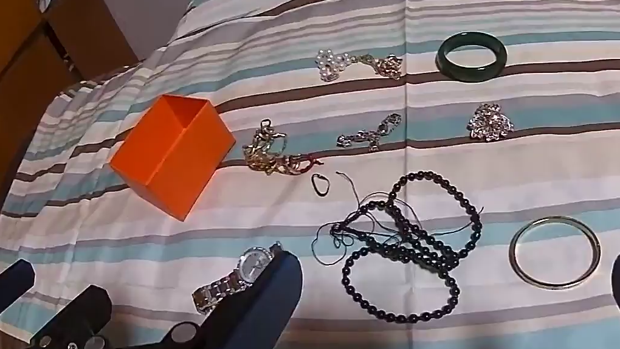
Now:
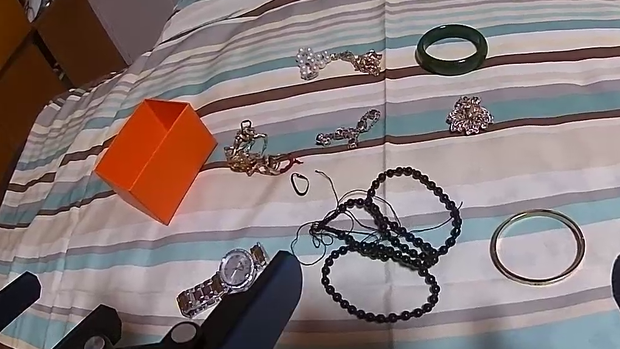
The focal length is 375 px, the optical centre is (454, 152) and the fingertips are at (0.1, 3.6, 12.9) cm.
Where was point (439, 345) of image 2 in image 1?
[457, 345]
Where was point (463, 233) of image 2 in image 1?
[483, 237]
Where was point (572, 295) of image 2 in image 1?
[587, 299]
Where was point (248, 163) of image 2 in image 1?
[267, 162]
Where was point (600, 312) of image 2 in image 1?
[615, 316]
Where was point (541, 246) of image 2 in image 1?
[559, 252]
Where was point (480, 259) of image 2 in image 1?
[499, 263]
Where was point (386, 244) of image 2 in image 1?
[407, 246]
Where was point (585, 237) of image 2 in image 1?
[600, 244]
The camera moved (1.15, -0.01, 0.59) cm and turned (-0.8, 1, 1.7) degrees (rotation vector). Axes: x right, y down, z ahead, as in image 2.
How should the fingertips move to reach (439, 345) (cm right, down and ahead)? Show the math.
In image 1: (457, 345)
Lens distortion: too large to triangulate
Estimated depth ≈ 20.6 cm
Right of the camera ≈ -0.9 cm
Down from the camera ≈ 11.7 cm
Offset = (right, down, depth) - fingertips = (-0.9, 11.7, 20.6) - (0.1, 3.6, 12.9) = (-1.0, 8.1, 7.7) cm
Would closing now pinch that exact spot? no
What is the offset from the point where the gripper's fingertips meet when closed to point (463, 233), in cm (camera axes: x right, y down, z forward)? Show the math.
In image 1: (483, 237)
Lens distortion: small
Corrected for the turn = (483, 237) rotated by (0.8, -1, -1.7) degrees = (479, 231)
Shift in x = 479 - 463 = 16 px
Pixels from centre = 479 - 454 = 25 px
Depth = (focal length × move right - pixels from centre × move ahead) / shift = (375 × 1.15 - 25 × 0.59) / 16 = (431.25 - 14.75) / 16 = 416.5 / 16 = 26.0 cm
Right of the camera = (x - centre x) × depth / focal length = (463 - 454) × 26.0 / 375 = 0.6 cm
Down from the camera = (y - centre y) × depth / focal length = (233 - 152) × 26.0 / 375 = 5.6 cm
Offset = (right, down, depth) - fingertips = (0.6, 5.6, 26.0) - (0.1, 3.6, 12.9) = (0.5, 2.0, 13.1) cm
Would closing now pinch that exact spot? no
